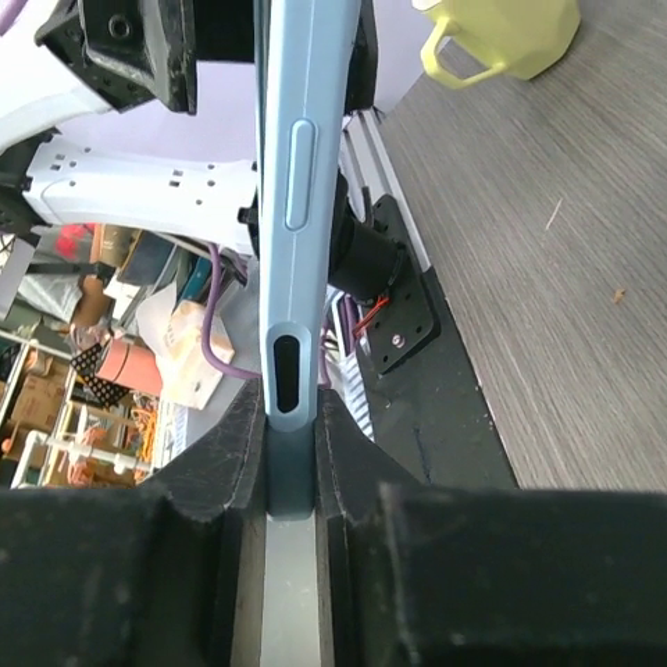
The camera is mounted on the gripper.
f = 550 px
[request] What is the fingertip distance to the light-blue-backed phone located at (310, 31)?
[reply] Roughly 93 mm
